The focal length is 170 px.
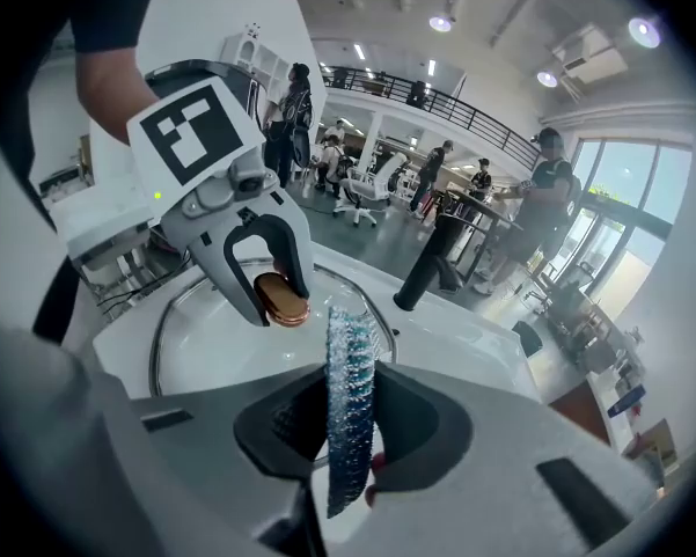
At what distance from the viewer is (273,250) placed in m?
0.177

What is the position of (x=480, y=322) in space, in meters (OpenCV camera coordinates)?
(0.297, 0.102, 0.326)

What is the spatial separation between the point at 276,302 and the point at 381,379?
109 millimetres

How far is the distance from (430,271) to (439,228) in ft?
0.228

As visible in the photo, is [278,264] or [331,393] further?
[278,264]

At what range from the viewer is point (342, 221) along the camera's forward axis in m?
2.162

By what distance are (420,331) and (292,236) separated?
0.255 metres

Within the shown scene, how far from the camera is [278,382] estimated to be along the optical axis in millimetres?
72

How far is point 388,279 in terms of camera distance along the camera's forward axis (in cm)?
36.2

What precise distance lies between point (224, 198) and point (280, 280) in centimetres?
9.1

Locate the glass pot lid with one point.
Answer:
(213, 331)

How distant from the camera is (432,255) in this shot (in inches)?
9.73

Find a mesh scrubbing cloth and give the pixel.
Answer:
[351,401]

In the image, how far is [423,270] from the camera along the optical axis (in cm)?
26.7

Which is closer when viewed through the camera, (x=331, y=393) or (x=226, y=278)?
(x=331, y=393)

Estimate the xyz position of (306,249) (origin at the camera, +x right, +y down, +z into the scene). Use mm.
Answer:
(-41, -28, 166)

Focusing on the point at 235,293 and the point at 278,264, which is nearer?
the point at 235,293

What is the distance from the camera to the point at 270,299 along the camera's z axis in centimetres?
15.0

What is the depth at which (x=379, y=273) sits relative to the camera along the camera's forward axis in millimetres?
367
